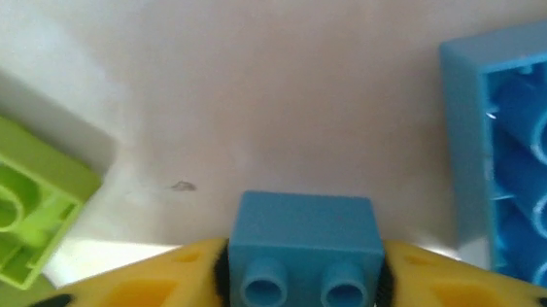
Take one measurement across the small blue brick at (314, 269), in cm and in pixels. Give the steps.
Real size ≈ 3.1 cm
Edge pixels: (229, 269), (381, 269)
Apparent size = 381 − 229 = 152 px
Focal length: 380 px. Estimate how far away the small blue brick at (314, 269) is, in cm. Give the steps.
Distance from the camera = focal length × real size / apparent size = 380 × 3.1 / 152 = 7.8 cm
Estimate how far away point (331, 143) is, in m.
0.09
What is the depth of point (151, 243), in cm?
10.0
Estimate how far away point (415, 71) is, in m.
0.08
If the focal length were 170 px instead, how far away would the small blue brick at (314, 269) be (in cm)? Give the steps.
Distance from the camera = focal length × real size / apparent size = 170 × 3.1 / 152 = 3.5 cm
